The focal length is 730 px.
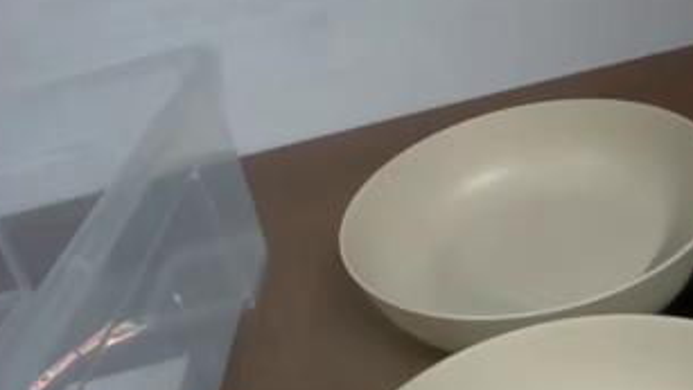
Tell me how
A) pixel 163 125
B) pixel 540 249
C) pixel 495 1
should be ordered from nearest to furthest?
pixel 163 125
pixel 540 249
pixel 495 1

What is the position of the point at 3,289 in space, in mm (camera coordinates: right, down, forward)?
(-233, 65, 551)

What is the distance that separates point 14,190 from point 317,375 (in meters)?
0.249

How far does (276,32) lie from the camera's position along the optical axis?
0.607 m

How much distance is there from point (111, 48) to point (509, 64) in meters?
0.325

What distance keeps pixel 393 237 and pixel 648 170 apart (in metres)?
0.152

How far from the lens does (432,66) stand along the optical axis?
610 mm

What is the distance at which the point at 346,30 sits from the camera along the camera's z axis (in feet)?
1.971

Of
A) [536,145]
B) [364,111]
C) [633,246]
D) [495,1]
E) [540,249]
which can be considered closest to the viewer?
[633,246]

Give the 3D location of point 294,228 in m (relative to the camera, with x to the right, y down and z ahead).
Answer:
(-0.034, 0.023, 0.520)

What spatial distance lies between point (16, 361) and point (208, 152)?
0.190 metres

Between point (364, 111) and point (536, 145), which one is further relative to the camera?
point (364, 111)

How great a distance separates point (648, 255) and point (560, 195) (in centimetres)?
8.5

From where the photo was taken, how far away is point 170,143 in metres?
0.342

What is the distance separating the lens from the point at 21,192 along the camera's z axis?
505 millimetres

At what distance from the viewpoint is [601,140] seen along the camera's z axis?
432 mm

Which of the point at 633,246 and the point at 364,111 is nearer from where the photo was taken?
the point at 633,246

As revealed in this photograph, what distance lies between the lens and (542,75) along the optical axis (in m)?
0.605

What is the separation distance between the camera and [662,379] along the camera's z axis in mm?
262

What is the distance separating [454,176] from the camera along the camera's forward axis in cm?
46.8

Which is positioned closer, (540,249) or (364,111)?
(540,249)

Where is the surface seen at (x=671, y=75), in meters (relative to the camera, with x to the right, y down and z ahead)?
(0.255, -0.094, 0.542)

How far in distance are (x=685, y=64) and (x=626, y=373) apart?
1.210ft
